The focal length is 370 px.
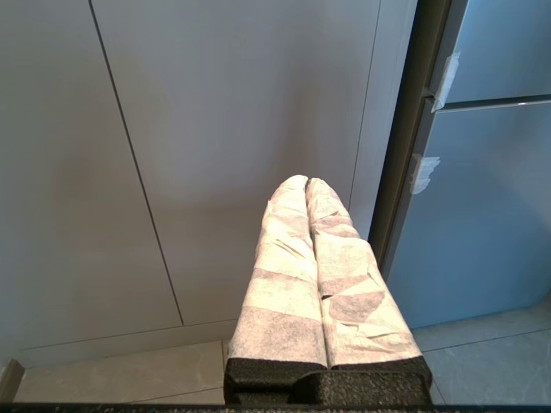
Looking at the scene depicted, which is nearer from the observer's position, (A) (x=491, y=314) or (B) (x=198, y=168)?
(B) (x=198, y=168)

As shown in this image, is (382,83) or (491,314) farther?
(491,314)

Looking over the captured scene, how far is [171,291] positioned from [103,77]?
56.9 centimetres

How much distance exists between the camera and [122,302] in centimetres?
95.8

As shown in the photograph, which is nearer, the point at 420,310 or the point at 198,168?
the point at 198,168

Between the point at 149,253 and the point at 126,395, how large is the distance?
46.5 cm

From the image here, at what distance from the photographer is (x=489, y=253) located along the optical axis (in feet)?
3.34

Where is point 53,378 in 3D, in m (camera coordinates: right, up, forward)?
(-0.640, -0.494, 1.061)

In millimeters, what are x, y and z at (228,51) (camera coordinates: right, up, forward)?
(-78, 255, 618)

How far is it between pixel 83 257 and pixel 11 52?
44.4 cm

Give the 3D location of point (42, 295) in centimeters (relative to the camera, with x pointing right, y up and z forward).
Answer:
(-55.5, -21.1, 88.1)

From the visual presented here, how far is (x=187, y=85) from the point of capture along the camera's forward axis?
2.090 ft

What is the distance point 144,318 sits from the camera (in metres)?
1.02

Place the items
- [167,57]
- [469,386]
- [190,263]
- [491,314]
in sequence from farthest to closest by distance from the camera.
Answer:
[491,314] → [469,386] → [190,263] → [167,57]

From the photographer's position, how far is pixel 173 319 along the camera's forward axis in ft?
3.45

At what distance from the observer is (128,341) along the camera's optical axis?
42.33 inches

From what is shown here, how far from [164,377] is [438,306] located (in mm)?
846

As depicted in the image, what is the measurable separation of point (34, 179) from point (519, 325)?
1459 mm

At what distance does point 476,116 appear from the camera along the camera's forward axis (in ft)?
2.33

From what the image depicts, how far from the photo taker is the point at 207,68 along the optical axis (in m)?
0.63

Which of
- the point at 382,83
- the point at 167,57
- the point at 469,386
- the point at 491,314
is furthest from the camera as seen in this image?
the point at 491,314

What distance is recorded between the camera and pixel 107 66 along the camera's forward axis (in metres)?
0.59

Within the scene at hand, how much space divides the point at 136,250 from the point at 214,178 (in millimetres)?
262
